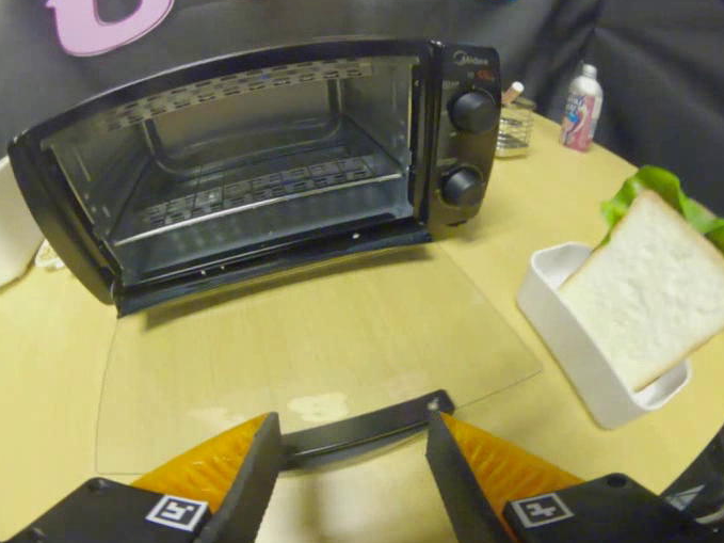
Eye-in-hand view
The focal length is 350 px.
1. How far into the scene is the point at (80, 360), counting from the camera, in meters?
0.228 meters
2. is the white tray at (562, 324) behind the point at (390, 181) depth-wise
No
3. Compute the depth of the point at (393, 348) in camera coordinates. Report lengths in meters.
0.232 meters
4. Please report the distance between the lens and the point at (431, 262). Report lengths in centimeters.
28.6 centimeters
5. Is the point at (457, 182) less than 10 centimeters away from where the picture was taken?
No
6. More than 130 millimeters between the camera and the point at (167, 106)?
Yes
